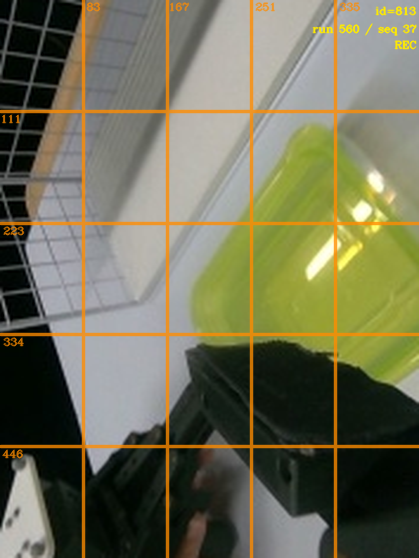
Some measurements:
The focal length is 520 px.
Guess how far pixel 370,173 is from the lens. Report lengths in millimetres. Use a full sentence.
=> By my estimate, pixel 370,173 is 234 mm from the camera.
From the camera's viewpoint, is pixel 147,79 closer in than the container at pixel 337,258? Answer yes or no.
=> No.
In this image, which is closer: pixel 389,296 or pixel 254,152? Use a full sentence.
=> For pixel 389,296 versus pixel 254,152, closer to the camera is pixel 389,296.
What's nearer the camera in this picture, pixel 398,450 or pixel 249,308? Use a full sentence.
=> Checking pixel 398,450 against pixel 249,308, the one with less depth is pixel 398,450.
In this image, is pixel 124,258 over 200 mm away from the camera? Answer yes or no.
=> Yes.
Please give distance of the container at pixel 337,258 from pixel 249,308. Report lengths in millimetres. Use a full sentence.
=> The actual distance between the container at pixel 337,258 and pixel 249,308 is close to 68 mm.
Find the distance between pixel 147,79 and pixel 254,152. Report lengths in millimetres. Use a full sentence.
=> The vector from pixel 147,79 to pixel 254,152 has a length of 128 mm.
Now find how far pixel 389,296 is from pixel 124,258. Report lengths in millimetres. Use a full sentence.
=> Going straight from pixel 124,258 to pixel 389,296 covers 259 mm.
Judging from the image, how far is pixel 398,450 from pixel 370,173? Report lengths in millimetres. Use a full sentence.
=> The Euclidean distance from pixel 398,450 to pixel 370,173 measures 185 mm.
